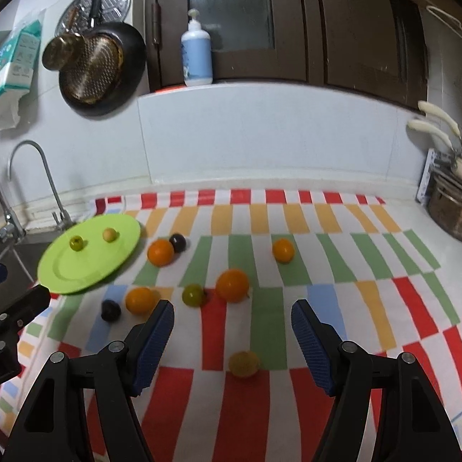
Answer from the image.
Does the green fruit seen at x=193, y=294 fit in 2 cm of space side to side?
no
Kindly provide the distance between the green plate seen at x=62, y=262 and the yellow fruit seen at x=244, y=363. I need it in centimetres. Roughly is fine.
37 cm
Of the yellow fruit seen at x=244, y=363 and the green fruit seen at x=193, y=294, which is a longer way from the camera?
the green fruit
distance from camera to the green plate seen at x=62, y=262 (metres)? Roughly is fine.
0.32 m
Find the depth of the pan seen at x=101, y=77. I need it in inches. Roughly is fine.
11 in
